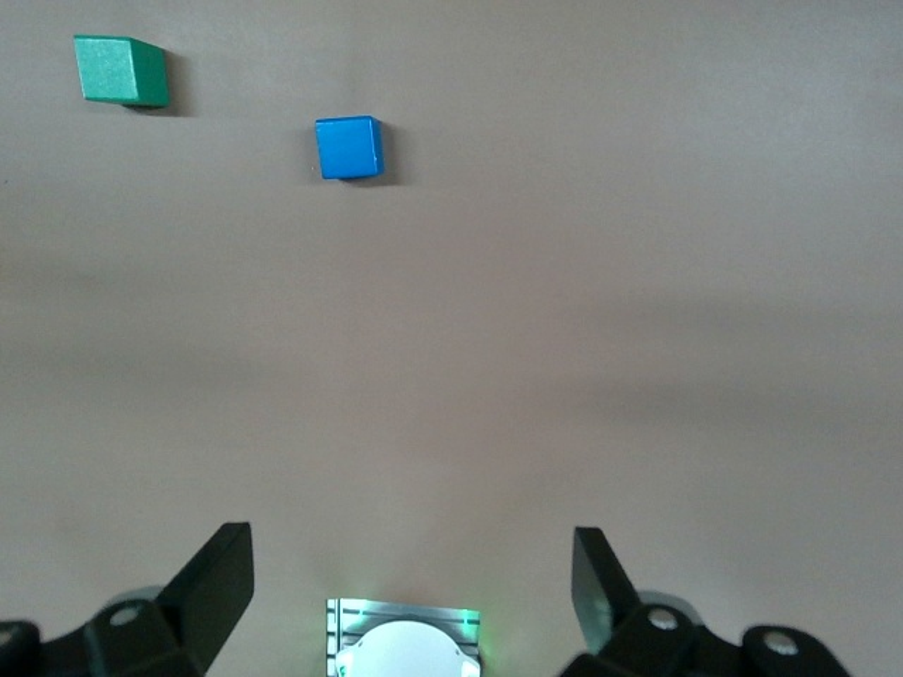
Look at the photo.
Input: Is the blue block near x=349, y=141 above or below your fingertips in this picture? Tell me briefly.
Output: The blue block near x=349, y=141 appears above the fingertips in the picture.
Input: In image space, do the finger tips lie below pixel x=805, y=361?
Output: Yes.
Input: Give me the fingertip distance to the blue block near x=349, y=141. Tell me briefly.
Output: Roughly 39.3 centimeters.
